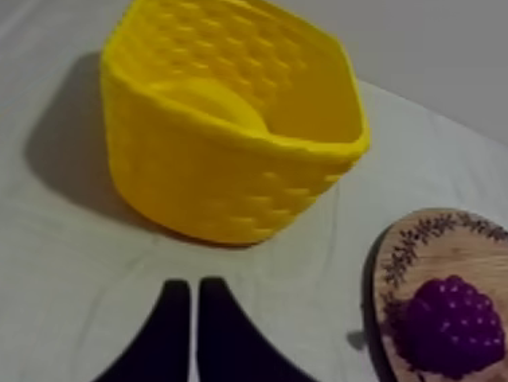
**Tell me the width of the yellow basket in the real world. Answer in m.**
That'd be about 0.173 m.

